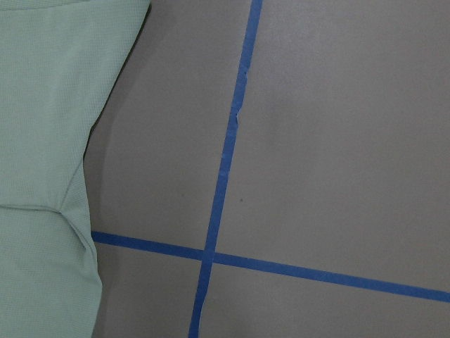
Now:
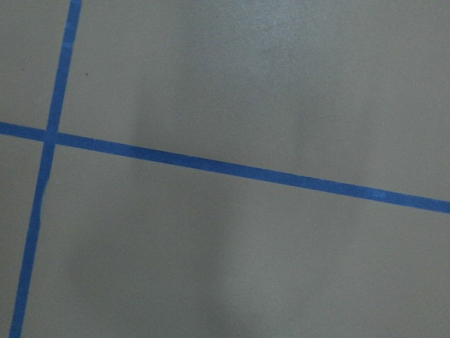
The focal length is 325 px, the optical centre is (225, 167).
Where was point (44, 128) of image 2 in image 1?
[202, 248]
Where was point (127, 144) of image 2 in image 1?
[277, 262]
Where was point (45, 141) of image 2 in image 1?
[203, 260]
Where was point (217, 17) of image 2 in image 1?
[356, 148]
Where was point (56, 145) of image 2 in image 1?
[213, 263]
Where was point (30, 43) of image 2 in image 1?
[190, 171]
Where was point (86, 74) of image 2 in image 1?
[240, 199]
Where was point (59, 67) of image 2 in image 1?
[216, 194]
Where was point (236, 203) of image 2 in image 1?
[372, 314]
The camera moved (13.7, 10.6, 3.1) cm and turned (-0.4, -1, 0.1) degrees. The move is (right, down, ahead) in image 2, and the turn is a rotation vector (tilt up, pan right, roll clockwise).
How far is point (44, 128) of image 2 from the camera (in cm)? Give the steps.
Match in image 1: (202, 248)
Lens distortion: small
With the camera's turn undone = (202, 248) rotated by (0.4, 1, -0.1) degrees = (208, 246)
Parallax in x = 208 − 44 = 164 px
Pixels from centre = 208 − 225 = -17 px
Depth = (focal length × move right − pixels from centre × move ahead) / parallax = (325 × 13.7 − (-17) × 3.1) / 164 = (4452.5 − (-52.7)) / 164 = 4505.2 / 164 = 27.5 cm
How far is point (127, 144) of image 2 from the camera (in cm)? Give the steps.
Match in image 1: (277, 262)
Lens distortion: small
With the camera's turn undone = (277, 262) rotated by (0.4, 1, -0.1) degrees = (283, 260)
Parallax in x = 283 − 127 = 156 px
Pixels from centre = 283 − 225 = 58 px
Depth = (focal length × move right − pixels from centre × move ahead) / parallax = (325 × 13.7 − 58 × 3.1) / 156 = (4452.5 − 179.8) / 156 = 4272.7 / 156 = 27.4 cm
